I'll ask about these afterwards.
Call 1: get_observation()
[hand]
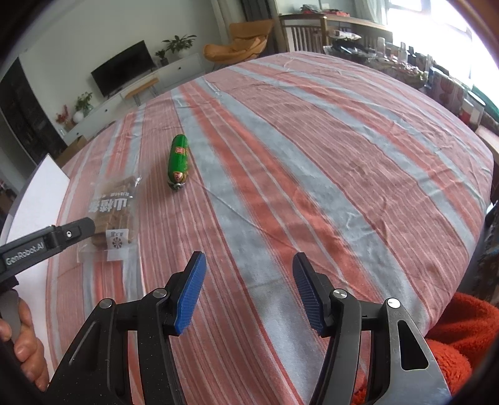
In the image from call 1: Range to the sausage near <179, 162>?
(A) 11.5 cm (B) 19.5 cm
(B) 19.5 cm
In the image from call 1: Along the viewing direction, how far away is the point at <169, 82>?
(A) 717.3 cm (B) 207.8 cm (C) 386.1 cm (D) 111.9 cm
(B) 207.8 cm
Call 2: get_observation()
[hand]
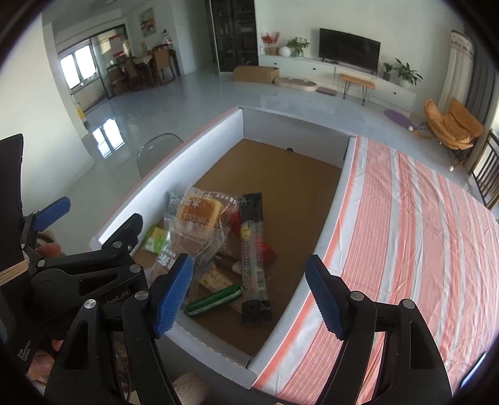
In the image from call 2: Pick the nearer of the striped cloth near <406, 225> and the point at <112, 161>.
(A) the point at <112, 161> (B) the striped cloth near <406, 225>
(B) the striped cloth near <406, 225>
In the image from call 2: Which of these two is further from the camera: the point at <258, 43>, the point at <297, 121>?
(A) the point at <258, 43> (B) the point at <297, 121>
(A) the point at <258, 43>
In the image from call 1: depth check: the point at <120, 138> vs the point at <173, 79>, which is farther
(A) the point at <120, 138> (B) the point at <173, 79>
(B) the point at <173, 79>
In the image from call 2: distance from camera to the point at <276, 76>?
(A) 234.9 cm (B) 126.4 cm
(A) 234.9 cm
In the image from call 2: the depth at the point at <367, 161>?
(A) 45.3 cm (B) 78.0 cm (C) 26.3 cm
(A) 45.3 cm
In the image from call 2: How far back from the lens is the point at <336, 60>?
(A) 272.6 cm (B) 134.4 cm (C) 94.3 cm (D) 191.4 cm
(D) 191.4 cm
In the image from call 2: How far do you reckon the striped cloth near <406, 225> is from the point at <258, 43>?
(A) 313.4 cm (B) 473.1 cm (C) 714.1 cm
(A) 313.4 cm
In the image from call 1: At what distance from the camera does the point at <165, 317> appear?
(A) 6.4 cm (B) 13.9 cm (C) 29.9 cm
(A) 6.4 cm
